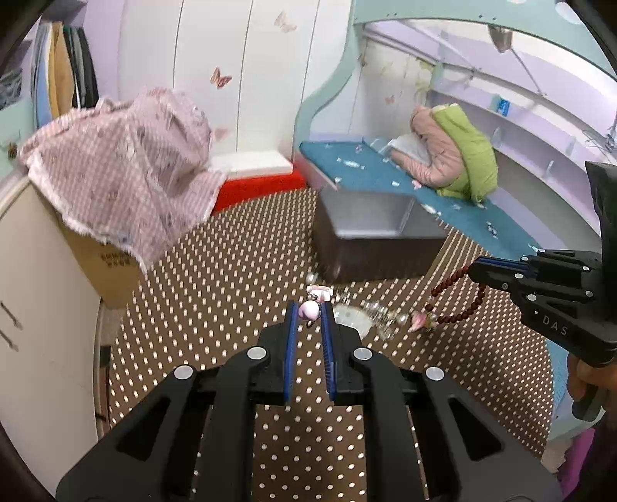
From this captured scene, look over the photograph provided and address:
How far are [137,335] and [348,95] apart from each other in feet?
5.567

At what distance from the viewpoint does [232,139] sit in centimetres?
130.3

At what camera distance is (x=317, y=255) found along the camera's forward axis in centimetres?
29.1

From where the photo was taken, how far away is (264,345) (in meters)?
0.081

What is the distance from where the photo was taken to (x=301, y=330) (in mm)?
212

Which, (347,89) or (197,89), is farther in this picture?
(347,89)

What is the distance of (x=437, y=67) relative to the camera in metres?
1.322

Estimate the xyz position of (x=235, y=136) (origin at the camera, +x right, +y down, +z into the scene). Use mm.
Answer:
(-454, -694, 1296)

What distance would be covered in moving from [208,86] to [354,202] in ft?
4.195

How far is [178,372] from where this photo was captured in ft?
0.191

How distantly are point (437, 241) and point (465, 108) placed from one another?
5.878ft

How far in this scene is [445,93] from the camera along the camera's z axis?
1.342 metres

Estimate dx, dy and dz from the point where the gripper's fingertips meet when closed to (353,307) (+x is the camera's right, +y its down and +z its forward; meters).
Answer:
(0.047, 0.027, 0.108)

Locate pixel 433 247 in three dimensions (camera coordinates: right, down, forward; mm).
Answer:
(145, -1, 248)

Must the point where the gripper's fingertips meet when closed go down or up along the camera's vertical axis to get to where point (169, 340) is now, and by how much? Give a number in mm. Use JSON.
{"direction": "down", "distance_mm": 49}

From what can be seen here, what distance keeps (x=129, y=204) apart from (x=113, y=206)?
0.219ft

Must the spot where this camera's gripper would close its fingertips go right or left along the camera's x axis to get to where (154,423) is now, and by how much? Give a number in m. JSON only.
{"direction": "left", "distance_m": 0.042}

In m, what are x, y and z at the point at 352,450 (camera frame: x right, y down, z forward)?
(0.033, 0.154, 0.130)

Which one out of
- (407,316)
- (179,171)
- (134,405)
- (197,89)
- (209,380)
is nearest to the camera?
(209,380)

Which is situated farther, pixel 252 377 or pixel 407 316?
pixel 407 316

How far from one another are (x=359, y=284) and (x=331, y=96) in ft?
4.873

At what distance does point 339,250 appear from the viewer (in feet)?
0.740

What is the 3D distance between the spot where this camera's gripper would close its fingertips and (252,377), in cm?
6.9

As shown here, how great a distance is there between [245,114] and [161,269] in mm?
1309

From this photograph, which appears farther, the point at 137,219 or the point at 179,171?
the point at 179,171

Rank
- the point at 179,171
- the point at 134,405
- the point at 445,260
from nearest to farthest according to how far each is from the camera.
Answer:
the point at 134,405 → the point at 445,260 → the point at 179,171

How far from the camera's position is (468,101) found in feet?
3.869
